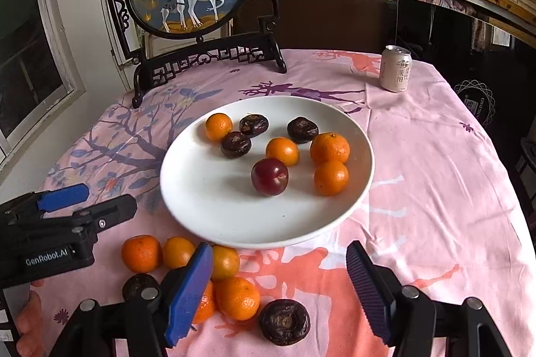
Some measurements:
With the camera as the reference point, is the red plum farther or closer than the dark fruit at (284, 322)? Farther.
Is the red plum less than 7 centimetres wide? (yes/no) Yes.
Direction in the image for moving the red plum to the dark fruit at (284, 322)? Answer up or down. Down.
